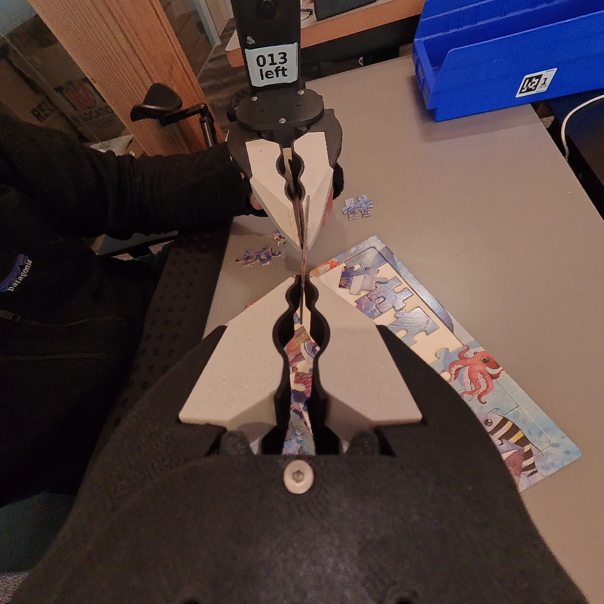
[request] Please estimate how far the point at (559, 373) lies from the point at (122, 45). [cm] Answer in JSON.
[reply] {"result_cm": 91.3}
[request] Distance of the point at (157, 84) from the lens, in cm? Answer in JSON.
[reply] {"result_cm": 57.9}
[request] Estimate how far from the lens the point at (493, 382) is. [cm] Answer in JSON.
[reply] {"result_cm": 25.0}
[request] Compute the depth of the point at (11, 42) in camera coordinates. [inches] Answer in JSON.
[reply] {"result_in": 69.9}
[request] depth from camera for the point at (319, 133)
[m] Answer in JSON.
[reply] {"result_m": 0.197}
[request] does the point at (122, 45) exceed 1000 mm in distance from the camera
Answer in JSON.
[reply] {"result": false}
